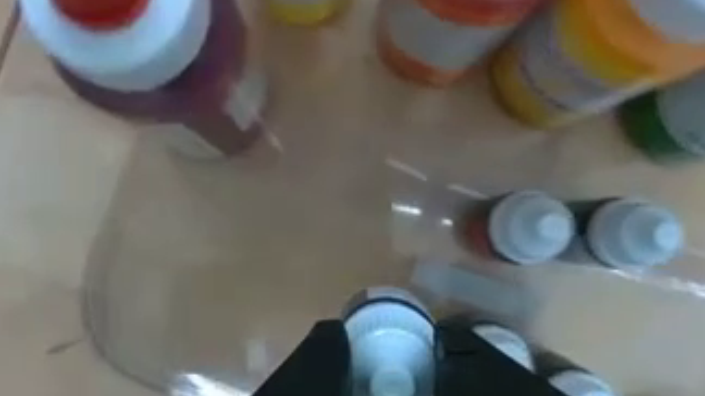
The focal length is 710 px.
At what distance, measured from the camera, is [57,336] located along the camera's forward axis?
204 mm

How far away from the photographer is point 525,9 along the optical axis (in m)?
0.147

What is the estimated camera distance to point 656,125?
195 mm

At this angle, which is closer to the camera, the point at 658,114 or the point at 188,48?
the point at 188,48

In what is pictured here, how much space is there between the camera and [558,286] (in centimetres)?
21.0

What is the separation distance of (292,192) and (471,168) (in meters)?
0.053

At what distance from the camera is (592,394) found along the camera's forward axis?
16.5 centimetres

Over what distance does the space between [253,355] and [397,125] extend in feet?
0.263

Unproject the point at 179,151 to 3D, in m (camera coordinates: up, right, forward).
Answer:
(0.013, -0.051, 0.207)

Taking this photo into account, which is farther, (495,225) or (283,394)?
(495,225)

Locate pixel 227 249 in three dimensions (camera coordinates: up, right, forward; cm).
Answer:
(-1.5, -3.7, 20.7)

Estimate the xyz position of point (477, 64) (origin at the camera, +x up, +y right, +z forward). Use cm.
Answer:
(3.9, 3.7, 21.3)

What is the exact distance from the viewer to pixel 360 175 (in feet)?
0.689

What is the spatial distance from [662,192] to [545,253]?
6.5 cm

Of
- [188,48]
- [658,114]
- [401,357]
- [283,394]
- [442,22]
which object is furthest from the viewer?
[658,114]

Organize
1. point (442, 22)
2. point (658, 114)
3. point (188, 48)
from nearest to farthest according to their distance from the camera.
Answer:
point (188, 48) < point (442, 22) < point (658, 114)

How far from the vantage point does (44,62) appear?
0.686 ft

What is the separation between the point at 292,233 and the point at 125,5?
0.111 meters

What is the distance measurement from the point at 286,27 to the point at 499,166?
0.247ft

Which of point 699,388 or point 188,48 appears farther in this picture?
point 699,388

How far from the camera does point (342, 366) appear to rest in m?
0.087

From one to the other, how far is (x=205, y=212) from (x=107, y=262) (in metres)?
0.033

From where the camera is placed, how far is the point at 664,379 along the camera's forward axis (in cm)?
20.9
